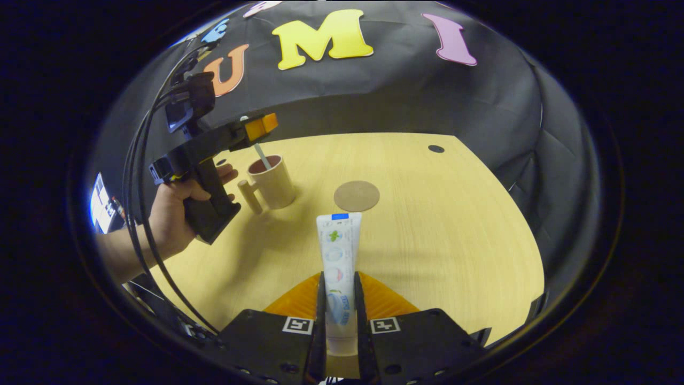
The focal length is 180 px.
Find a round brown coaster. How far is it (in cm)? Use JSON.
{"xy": [357, 194], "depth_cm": 35.3}
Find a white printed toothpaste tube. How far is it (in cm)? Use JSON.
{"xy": [338, 225], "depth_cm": 14.0}
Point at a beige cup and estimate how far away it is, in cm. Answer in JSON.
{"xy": [271, 183], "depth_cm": 30.1}
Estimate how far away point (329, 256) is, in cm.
13.3
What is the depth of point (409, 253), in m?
0.240
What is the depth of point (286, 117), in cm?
57.7
